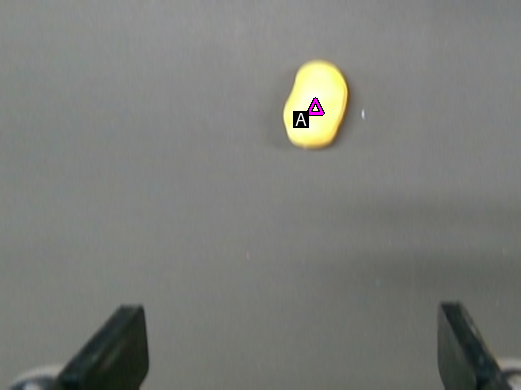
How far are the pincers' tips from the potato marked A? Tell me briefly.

Estimated at 38.1 cm.

